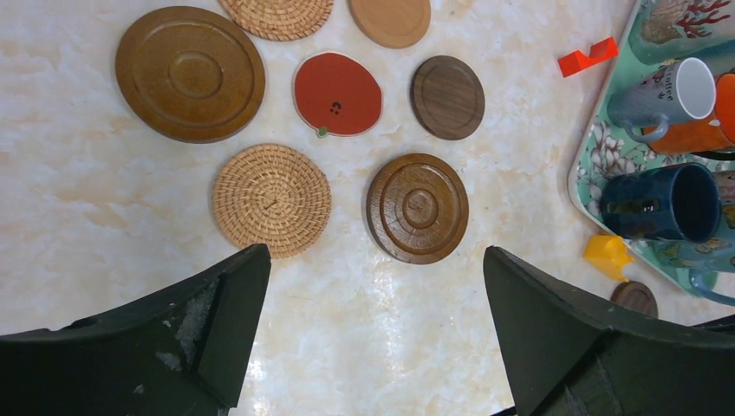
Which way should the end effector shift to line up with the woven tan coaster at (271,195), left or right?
left
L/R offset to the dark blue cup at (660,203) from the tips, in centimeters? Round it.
right by 31
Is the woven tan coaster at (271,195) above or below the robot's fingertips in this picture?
above
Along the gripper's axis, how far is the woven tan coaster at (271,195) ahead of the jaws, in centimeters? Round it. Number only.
13
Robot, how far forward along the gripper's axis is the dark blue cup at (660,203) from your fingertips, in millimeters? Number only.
182
